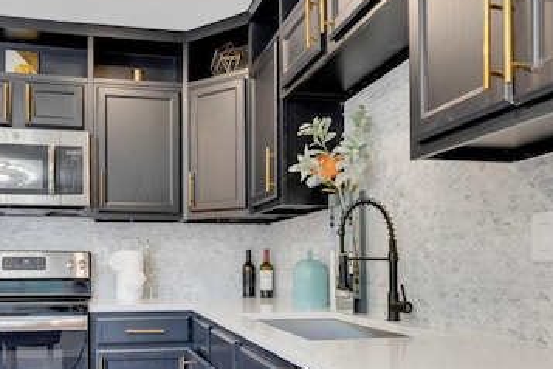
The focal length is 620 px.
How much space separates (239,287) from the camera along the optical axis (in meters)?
3.62

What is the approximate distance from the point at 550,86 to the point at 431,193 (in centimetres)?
97

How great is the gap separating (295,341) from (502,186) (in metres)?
0.66

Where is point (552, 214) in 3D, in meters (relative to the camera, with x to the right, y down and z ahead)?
(0.62, 0.07, 1.42)

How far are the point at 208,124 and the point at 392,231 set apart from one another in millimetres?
1519

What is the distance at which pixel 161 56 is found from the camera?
372cm

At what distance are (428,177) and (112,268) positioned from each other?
2033mm

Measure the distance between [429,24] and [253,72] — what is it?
69.0 inches

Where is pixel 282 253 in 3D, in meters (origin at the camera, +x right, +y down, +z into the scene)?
(0.03, 0.38, 3.39)

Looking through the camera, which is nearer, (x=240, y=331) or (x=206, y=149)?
(x=240, y=331)

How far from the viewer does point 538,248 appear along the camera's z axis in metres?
1.45

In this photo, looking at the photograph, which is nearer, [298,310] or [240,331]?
[240,331]

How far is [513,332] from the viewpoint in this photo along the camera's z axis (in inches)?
59.8

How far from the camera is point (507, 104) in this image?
1097 mm

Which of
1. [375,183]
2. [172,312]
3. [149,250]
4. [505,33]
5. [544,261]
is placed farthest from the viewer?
[149,250]

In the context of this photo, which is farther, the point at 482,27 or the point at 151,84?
the point at 151,84

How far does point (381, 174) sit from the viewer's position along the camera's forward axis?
2.28 metres

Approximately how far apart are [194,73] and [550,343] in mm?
2654

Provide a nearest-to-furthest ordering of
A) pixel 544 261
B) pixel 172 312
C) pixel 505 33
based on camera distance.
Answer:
pixel 505 33
pixel 544 261
pixel 172 312

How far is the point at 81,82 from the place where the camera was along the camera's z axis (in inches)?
127

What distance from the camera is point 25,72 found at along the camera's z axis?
10.9 ft

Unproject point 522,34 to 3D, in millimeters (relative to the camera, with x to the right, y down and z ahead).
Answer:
(407, -245, 1057)

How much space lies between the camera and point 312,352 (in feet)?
4.37
